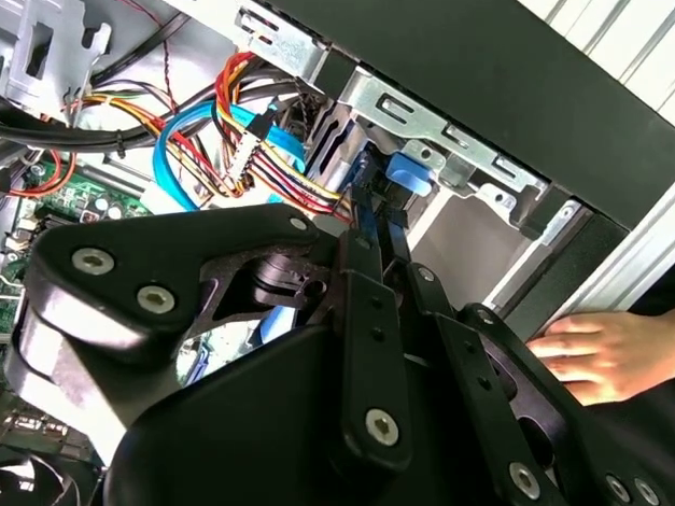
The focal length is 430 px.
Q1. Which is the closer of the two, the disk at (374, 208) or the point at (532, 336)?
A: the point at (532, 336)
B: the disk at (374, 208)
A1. B: the disk at (374, 208)

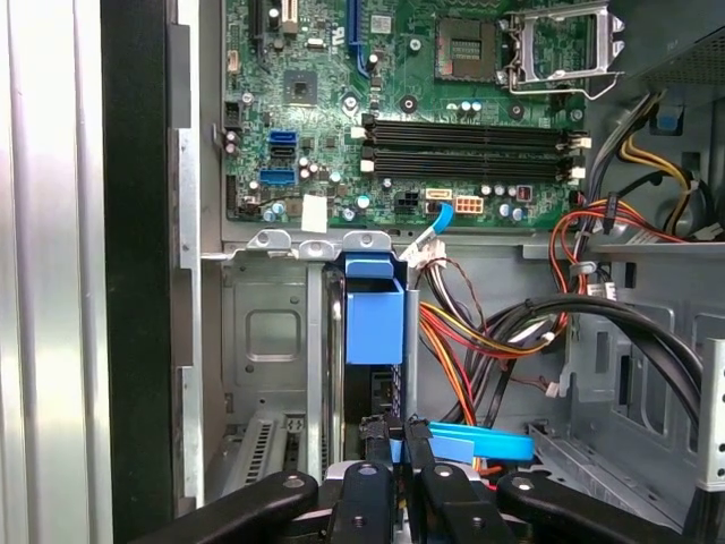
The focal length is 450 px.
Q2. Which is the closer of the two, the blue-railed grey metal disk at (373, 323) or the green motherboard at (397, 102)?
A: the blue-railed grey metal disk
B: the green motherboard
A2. A: the blue-railed grey metal disk

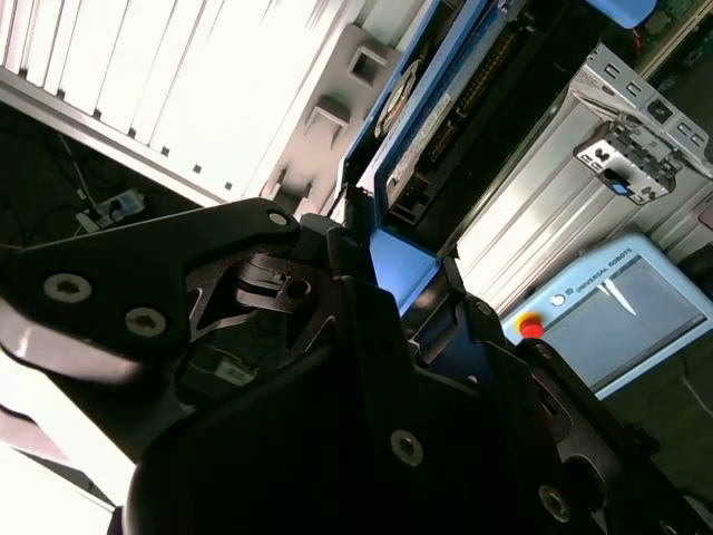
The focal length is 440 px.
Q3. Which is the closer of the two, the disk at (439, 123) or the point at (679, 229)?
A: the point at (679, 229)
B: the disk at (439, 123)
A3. B: the disk at (439, 123)

